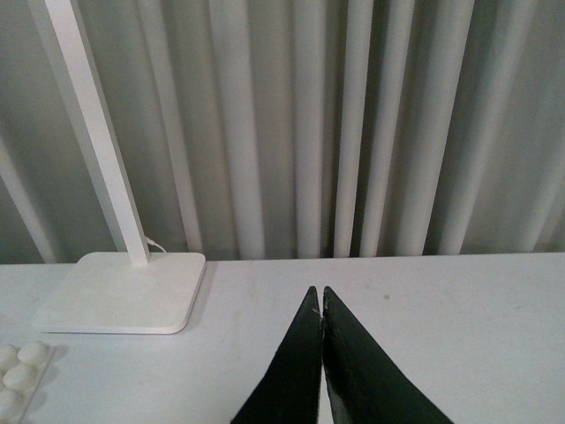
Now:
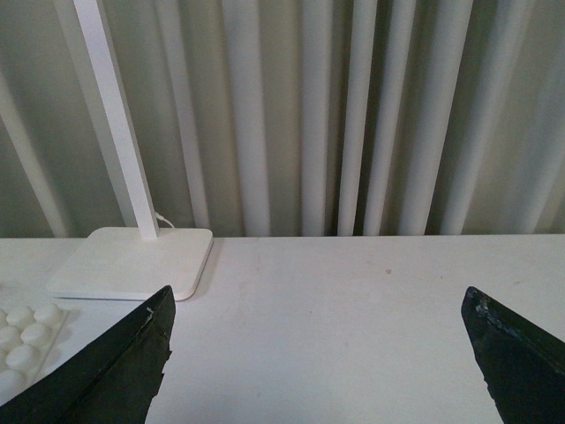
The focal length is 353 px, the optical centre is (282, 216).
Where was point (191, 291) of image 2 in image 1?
[183, 322]
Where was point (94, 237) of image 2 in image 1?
[82, 263]
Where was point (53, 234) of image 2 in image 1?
[41, 256]
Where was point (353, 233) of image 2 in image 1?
[350, 253]
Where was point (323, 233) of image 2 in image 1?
[319, 253]
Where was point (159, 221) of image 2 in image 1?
[149, 245]
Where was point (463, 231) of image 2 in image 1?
[461, 251]
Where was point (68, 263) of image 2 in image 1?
[55, 293]
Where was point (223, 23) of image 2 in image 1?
[212, 42]
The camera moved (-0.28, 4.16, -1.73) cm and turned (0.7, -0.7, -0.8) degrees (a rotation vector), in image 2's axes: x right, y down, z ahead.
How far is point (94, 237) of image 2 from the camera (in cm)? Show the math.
In image 1: (82, 263)
Lens distortion: small
With the camera's turn undone = (82, 263) rotated by (-0.7, 0.7, 0.8) degrees = (87, 264)
Disparity in y = 264 − 237 = 27 px
Pixels from centre = 264 − 216 = 48 px
Depth = (focal length × move down − pixels from centre × move ahead) / disparity = (353 × 4.16 − 48 × (-1.73)) / 27 = (1468.48 − (-83.04)) / 27 = 1551.52 / 27 = 57.5 cm
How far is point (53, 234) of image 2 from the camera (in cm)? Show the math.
In image 1: (41, 256)
Lens distortion: small
With the camera's turn undone = (41, 256) rotated by (-0.7, 0.7, 0.8) degrees = (46, 257)
Disparity in y = 257 − 234 = 23 px
Pixels from centre = 257 − 216 = 41 px
Depth = (focal length × move down − pixels from centre × move ahead) / disparity = (353 × 4.16 − 41 × (-1.73)) / 23 = (1468.48 − (-70.93)) / 23 = 1539.41 / 23 = 66.9 cm
